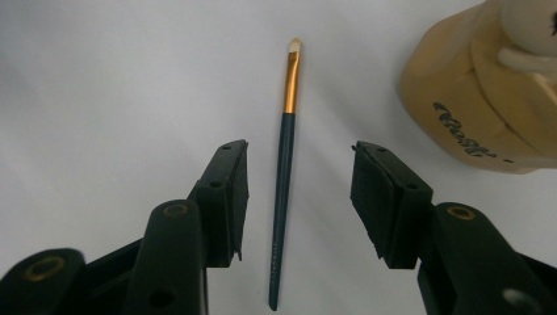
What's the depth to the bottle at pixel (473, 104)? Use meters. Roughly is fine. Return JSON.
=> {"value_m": 0.11}
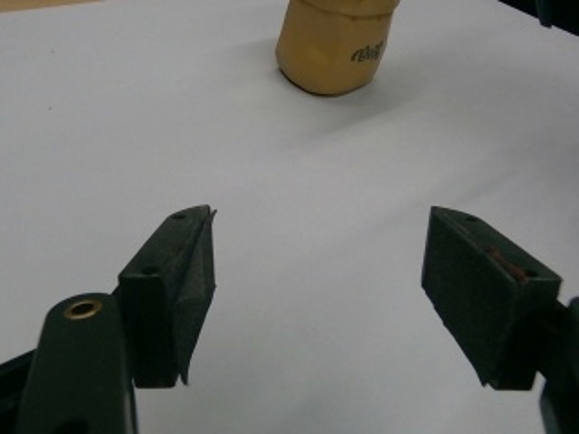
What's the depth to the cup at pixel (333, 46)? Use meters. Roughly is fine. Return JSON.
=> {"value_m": 0.27}
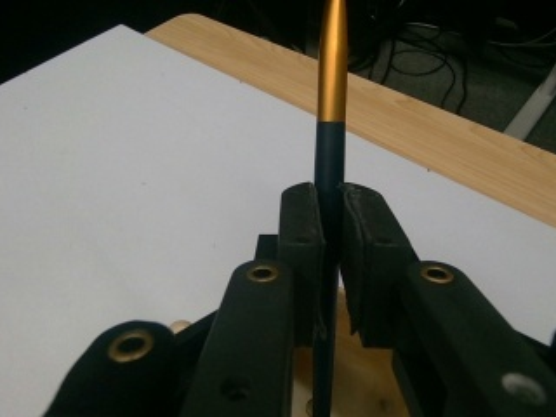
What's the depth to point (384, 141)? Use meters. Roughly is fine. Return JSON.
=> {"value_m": 0.34}
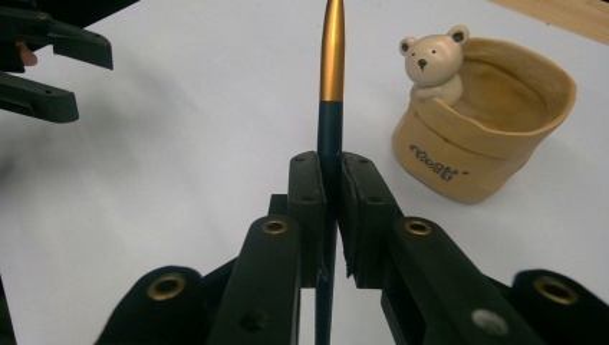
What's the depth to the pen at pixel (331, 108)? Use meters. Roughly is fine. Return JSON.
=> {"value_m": 0.09}
